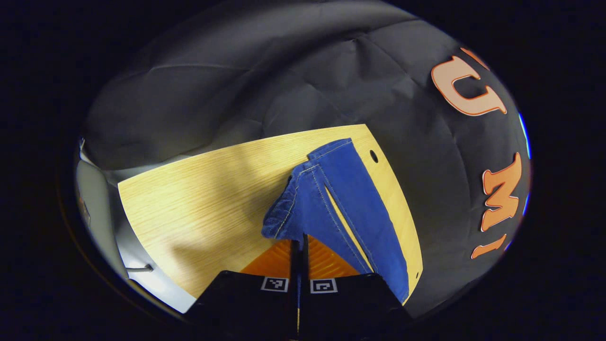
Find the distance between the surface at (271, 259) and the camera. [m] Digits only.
0.089
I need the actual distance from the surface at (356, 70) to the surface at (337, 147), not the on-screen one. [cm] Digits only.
45.2
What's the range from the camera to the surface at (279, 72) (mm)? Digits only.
471
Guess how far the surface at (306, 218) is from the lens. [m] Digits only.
0.226
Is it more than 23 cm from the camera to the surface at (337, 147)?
Yes
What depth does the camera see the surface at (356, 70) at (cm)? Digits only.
46.7
